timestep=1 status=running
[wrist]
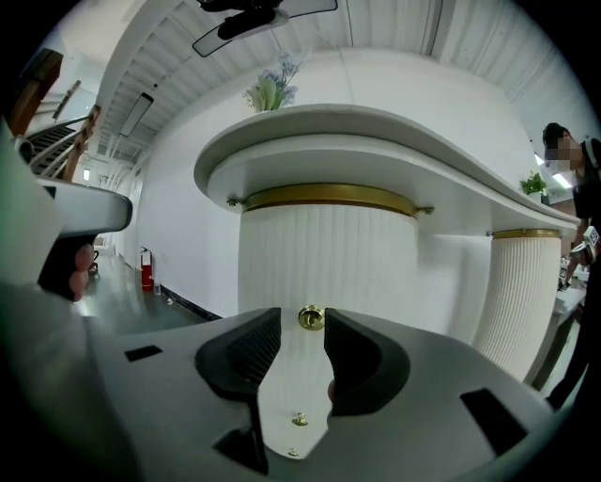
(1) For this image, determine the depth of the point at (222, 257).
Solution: about 33.9 inches
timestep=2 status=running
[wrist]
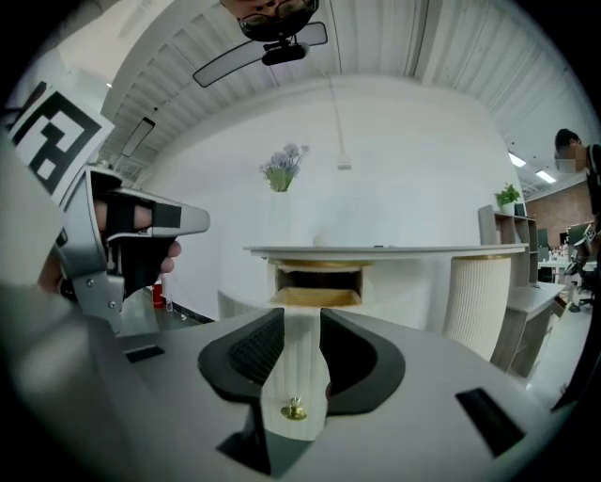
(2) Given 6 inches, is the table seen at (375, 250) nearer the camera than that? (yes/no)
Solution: no
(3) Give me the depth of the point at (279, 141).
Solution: about 41.3 inches
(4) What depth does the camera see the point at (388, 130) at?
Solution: about 32.7 inches
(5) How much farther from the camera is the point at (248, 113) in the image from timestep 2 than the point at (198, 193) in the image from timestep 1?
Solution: 9.1 inches
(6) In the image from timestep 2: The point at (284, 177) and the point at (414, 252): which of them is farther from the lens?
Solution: the point at (284, 177)
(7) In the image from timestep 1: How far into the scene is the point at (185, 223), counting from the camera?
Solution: about 39.5 inches
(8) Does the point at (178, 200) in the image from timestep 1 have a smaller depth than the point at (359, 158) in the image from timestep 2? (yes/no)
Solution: no
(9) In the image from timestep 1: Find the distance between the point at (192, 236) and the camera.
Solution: about 37.9 inches
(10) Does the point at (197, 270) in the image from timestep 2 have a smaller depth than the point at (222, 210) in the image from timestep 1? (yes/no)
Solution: no
